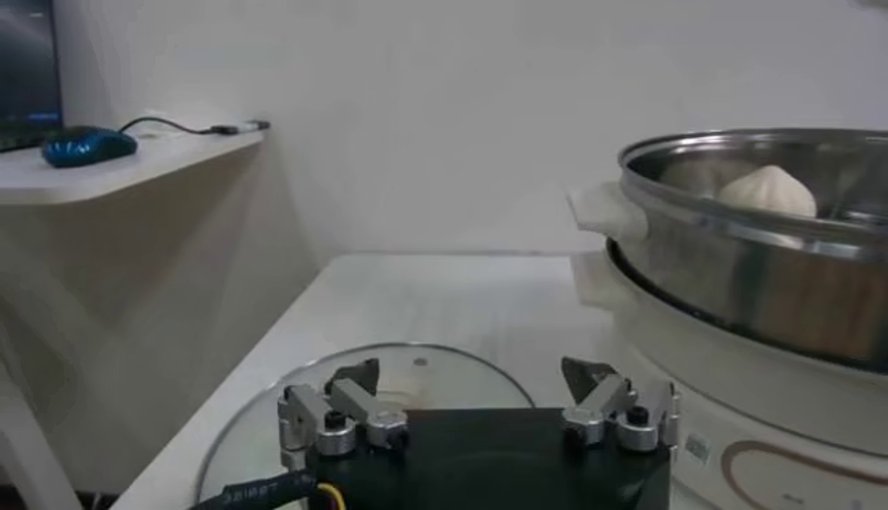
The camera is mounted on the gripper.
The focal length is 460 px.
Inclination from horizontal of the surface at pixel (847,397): 83 degrees
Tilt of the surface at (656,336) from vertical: 10 degrees
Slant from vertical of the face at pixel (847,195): 15 degrees
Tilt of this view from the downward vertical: 65 degrees
